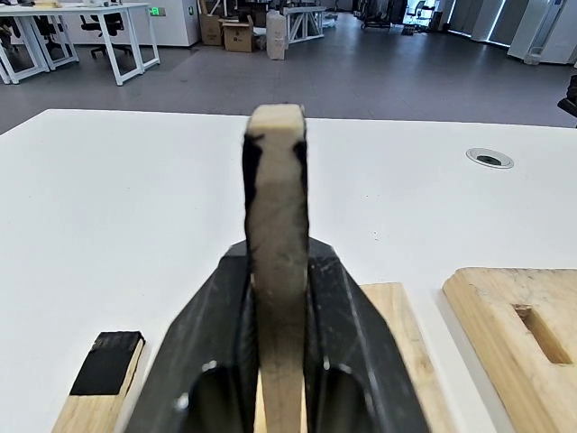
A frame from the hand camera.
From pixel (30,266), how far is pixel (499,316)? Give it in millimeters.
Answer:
349 mm
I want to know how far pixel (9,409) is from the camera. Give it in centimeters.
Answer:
14.4 cm
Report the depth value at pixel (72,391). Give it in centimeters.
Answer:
14.1 cm
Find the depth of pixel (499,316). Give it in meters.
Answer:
0.166 m
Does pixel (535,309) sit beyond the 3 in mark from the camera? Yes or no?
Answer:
yes
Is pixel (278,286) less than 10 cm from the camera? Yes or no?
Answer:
yes
